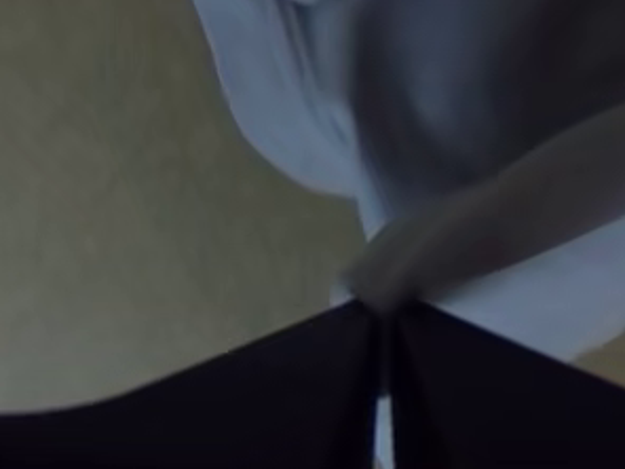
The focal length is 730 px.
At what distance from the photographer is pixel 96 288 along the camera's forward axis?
219mm

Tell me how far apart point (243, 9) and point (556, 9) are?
0.094 m

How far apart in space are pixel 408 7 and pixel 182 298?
0.109 metres

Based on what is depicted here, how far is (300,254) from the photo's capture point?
0.710 ft

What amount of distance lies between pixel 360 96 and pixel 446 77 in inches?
1.05

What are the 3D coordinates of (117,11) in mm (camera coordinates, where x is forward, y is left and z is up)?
(212, 61, 67)

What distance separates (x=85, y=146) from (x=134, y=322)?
2.17 inches

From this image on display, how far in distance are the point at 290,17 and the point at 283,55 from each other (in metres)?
0.011

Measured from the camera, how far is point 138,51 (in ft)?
0.697

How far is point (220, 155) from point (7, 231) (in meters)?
0.074

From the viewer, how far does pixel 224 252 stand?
21.7cm

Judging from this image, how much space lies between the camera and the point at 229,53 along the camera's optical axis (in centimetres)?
20.9

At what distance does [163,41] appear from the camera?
212 mm

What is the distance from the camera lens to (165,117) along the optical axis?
0.702 feet

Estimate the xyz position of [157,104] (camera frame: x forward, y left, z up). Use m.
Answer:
(0.214, 0.047, 0.038)

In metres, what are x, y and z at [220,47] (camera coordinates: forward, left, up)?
(0.209, 0.028, 0.054)

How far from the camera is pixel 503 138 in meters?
0.207

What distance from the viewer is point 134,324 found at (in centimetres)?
21.9
